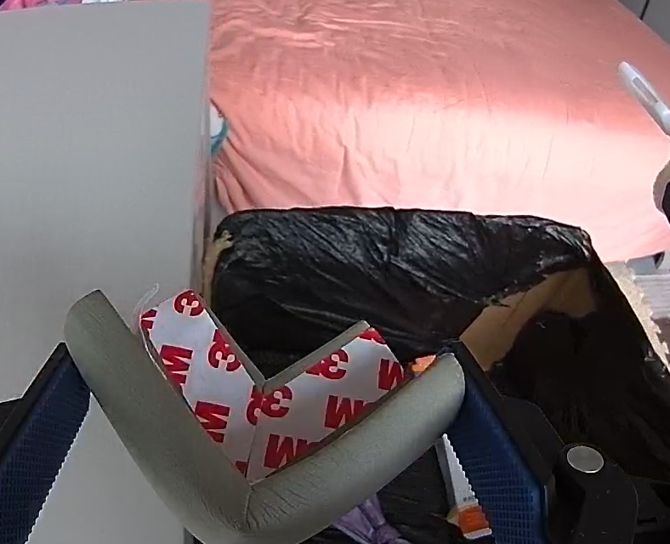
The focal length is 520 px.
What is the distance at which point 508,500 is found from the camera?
78 millimetres

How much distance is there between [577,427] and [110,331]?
0.445 meters

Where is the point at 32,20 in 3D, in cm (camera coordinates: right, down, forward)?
(-26.3, -22.1, 36.9)

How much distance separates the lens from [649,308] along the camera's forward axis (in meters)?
1.305

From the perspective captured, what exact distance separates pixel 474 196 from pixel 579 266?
0.653 meters

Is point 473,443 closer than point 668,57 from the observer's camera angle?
Yes

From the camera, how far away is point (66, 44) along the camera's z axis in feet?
1.143

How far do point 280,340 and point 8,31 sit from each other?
14.40 inches

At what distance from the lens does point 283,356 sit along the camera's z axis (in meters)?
0.460

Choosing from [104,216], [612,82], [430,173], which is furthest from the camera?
[612,82]

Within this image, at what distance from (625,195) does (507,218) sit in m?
0.894

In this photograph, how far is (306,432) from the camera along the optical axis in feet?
0.343

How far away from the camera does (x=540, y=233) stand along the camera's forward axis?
1.357 feet

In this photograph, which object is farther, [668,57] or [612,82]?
[668,57]

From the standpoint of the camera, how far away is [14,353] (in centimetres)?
19.1

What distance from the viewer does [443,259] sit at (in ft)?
1.388

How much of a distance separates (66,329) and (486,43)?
47.77 inches

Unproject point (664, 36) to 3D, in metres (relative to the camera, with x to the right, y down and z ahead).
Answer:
(1.628, -1.057, 1.968)

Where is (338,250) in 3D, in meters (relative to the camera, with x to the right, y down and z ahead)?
(0.003, -0.017, 0.401)

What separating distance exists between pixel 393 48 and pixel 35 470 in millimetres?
1071

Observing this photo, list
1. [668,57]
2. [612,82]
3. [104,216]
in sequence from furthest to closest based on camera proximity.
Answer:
[668,57], [612,82], [104,216]

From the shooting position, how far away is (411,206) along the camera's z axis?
1039mm

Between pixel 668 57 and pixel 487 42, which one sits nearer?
pixel 487 42
